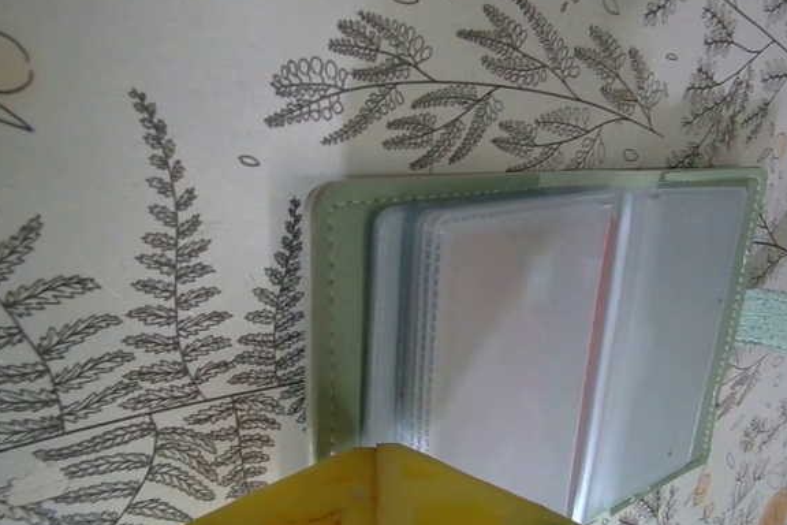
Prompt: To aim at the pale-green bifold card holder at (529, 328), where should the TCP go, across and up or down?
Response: About 0.032 m to the right and 0.013 m up.

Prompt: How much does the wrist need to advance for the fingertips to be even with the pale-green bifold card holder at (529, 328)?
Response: I'd say 0.028 m.

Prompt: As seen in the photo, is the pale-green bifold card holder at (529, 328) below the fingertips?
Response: No.

